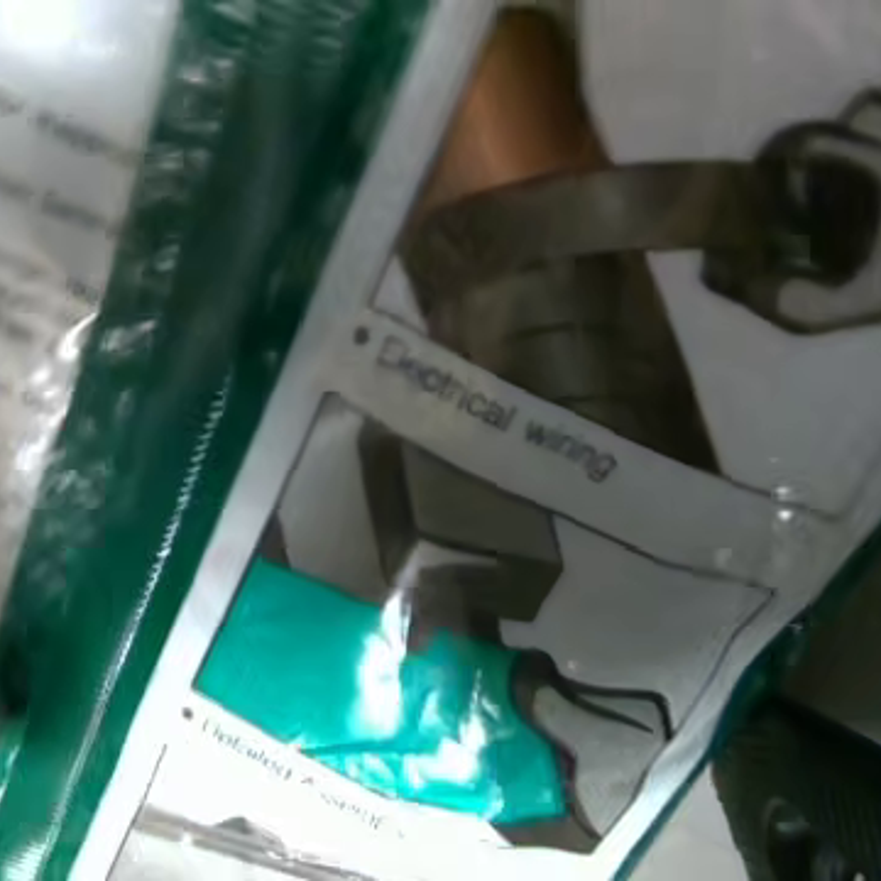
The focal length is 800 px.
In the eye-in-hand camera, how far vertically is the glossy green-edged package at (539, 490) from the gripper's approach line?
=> 33 mm up
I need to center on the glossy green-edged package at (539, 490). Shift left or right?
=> right
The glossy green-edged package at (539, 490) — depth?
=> about 79 mm
